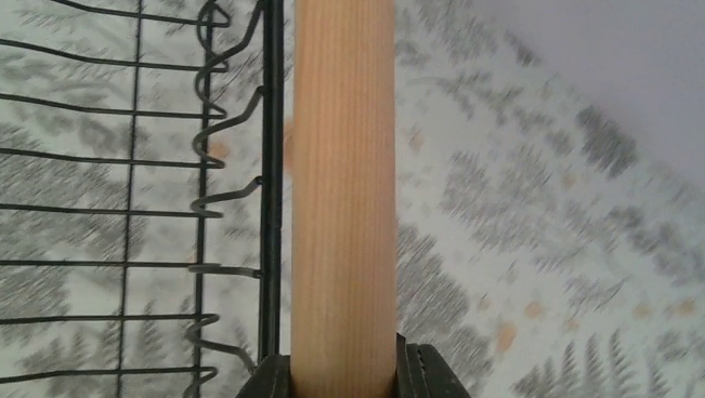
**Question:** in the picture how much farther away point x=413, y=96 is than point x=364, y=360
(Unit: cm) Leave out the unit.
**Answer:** 22.7

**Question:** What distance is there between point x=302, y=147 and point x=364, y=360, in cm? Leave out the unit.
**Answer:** 4.2

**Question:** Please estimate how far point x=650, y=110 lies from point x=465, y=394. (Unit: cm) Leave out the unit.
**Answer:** 33.4

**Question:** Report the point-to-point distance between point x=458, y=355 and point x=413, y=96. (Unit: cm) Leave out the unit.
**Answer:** 16.9

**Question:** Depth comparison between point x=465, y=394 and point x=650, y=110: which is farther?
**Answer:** point x=650, y=110

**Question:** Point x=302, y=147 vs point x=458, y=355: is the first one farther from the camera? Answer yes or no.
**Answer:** No

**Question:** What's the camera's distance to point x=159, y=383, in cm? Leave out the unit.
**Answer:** 24.3

